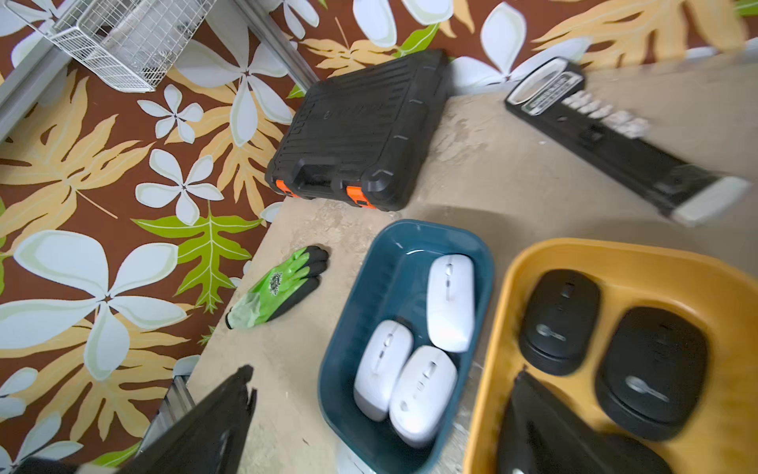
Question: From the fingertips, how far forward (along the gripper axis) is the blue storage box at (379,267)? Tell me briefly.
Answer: That'd be 26.0 centimeters.

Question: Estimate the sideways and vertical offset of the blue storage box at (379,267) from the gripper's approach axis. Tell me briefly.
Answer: Shift 0.1 centimeters to the right and 12.0 centimeters down.

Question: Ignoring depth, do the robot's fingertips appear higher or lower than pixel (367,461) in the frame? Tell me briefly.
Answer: The robot's fingertips are higher in the frame.

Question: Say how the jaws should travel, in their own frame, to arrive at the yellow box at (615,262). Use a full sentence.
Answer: Go 21.3 centimeters to the right, 3.8 centimeters down and 14.3 centimeters forward.

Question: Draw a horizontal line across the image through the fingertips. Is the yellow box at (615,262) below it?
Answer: No.

